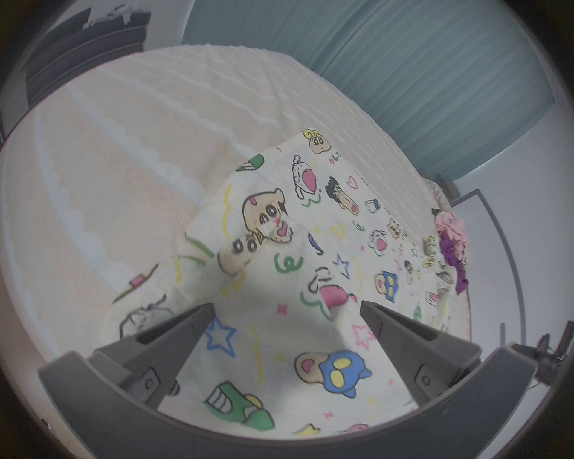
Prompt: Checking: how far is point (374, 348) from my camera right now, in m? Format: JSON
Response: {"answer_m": 0.107}

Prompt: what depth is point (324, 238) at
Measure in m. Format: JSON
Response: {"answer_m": 0.152}

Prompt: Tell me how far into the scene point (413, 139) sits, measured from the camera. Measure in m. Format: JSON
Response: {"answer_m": 1.056}

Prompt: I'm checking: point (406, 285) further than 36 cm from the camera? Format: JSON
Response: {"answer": false}

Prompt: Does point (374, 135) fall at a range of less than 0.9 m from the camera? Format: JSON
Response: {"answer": true}

